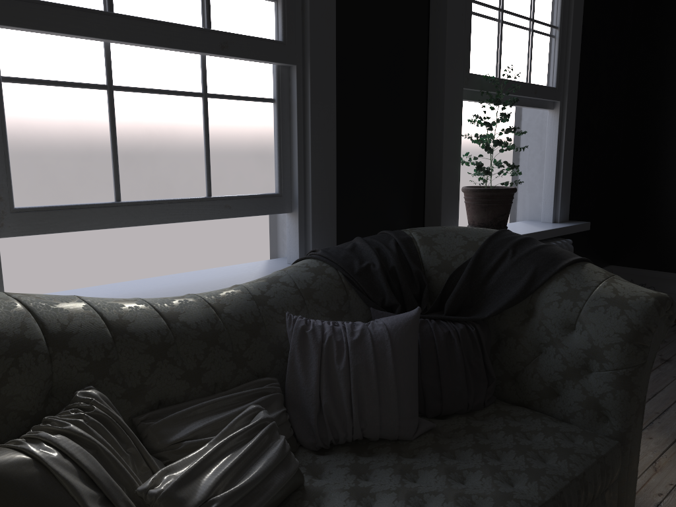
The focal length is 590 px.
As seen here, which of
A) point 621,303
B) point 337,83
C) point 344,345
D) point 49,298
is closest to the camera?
point 49,298

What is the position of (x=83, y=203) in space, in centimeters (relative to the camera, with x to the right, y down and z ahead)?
(-100, -24, 229)

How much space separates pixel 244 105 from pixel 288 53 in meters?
0.33

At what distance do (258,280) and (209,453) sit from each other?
0.91m

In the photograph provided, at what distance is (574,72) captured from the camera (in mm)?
4765

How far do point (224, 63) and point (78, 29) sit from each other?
682 millimetres

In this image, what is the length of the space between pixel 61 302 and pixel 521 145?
429cm

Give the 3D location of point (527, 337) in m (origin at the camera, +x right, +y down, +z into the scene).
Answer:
(0.79, 0.30, 2.45)

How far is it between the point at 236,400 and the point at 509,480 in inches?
36.6

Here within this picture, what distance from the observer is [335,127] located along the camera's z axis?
3027mm

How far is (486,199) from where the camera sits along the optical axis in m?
3.92

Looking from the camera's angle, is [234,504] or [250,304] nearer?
[234,504]

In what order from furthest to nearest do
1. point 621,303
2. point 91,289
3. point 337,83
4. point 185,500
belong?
point 337,83 → point 91,289 → point 621,303 → point 185,500

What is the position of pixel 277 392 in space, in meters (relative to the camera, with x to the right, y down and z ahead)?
(-0.21, 0.45, 2.06)

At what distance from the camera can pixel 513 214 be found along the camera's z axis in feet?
17.3

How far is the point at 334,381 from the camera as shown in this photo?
2082mm

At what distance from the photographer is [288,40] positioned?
9.14 feet

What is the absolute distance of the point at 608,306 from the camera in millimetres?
2258

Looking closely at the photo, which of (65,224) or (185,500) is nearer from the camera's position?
(185,500)

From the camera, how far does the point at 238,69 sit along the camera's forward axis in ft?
8.89

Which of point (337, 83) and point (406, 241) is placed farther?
point (337, 83)

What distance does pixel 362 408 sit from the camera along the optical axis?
2.06m

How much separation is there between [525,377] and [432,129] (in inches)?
72.9
